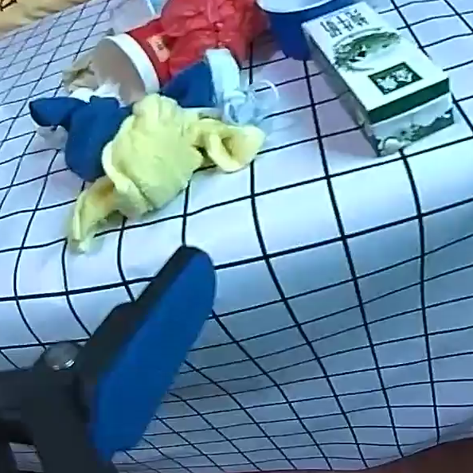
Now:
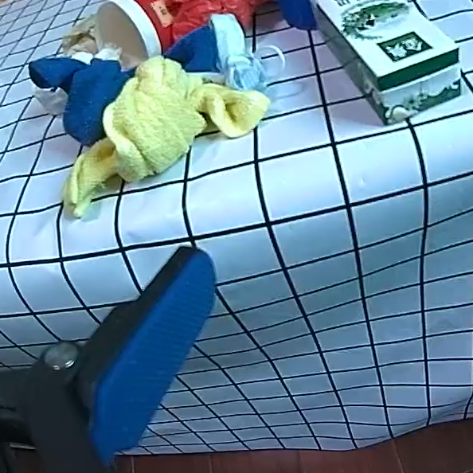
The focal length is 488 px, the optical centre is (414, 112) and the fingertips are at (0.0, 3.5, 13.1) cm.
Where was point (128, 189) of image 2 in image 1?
[129, 224]
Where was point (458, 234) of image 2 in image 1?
[456, 260]
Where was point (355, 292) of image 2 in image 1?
[357, 319]
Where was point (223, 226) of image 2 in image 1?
[222, 260]
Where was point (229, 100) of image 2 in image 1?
[225, 135]
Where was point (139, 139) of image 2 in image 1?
[137, 176]
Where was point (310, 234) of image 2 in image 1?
[308, 265]
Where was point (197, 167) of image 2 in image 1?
[196, 202]
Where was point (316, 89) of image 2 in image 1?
[311, 121]
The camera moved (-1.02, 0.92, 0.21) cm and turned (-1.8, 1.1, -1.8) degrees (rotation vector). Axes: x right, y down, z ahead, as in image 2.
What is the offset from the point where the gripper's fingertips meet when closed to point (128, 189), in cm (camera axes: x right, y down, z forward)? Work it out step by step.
In image 1: (129, 224)
Lens distortion: too large to triangulate
Depth ≈ 25.7 cm
Right of the camera ≈ -17.4 cm
Down from the camera ≈ 4.7 cm
From the fingertips = (right, down, depth) − fingertips = (-17.4, 4.7, 25.7) − (0.0, 3.5, 13.1) = (-17.4, 1.2, 12.6) cm
Between the fingers? no
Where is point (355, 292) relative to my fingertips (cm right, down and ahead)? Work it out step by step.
In image 1: (357, 319)
Lens distortion: too large to triangulate
Depth ≈ 33.0 cm
Right of the camera ≈ -4.2 cm
Down from the camera ≈ 12.9 cm
From the fingertips = (right, down, depth) − fingertips = (-4.2, 12.9, 33.0) − (0.0, 3.5, 13.1) = (-4.2, 9.4, 19.9) cm
Between the fingers? no
